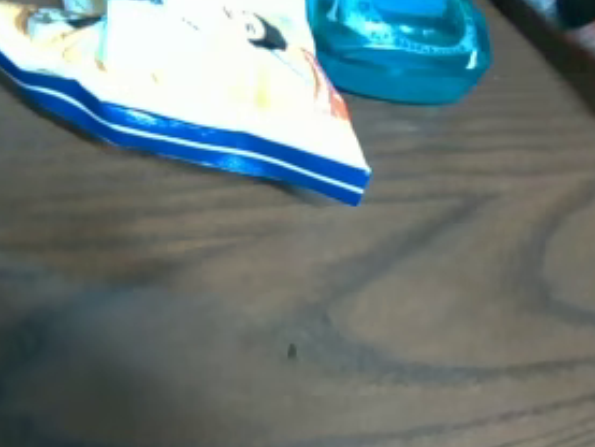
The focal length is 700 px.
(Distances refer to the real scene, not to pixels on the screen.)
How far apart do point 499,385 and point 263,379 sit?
0.298 feet

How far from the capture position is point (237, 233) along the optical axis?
0.25 metres

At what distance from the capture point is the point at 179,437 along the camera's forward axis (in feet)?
0.69

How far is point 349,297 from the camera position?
0.25m

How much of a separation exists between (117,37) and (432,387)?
0.518 feet

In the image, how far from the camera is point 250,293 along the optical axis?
0.789 feet

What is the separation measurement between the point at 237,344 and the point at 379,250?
2.69 inches

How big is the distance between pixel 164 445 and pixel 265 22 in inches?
5.79

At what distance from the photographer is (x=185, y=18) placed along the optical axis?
0.23 metres

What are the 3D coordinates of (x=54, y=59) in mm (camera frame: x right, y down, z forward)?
(-72, -49, 208)

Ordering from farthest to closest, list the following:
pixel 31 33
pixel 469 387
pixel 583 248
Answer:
pixel 583 248, pixel 469 387, pixel 31 33

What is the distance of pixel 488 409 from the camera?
25.1 cm

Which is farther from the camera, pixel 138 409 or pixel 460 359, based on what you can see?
pixel 460 359

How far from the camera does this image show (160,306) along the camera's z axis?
0.23 meters

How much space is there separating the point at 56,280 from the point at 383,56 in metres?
0.14

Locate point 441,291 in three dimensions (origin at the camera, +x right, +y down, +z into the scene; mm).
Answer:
(54, 26, 266)

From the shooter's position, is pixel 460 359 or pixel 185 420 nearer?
pixel 185 420

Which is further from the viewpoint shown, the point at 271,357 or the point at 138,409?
the point at 271,357

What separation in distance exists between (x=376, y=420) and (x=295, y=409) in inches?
1.16

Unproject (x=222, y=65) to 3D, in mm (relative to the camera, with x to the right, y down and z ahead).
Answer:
(-25, -51, 230)

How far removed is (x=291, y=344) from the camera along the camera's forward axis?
0.777 ft

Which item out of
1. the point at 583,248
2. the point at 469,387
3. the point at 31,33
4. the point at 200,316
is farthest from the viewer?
the point at 583,248

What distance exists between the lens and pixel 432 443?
238mm
